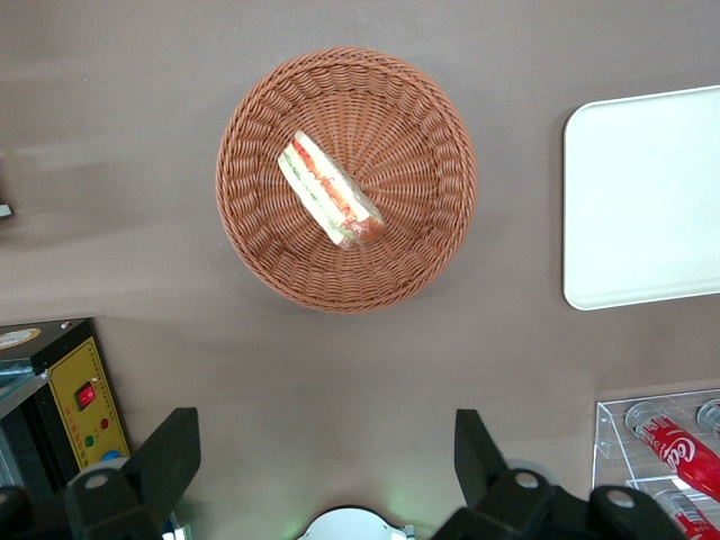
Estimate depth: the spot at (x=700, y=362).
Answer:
628 millimeters
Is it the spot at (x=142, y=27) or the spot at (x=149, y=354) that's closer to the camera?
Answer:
the spot at (x=142, y=27)
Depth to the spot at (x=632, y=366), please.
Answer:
628 millimeters
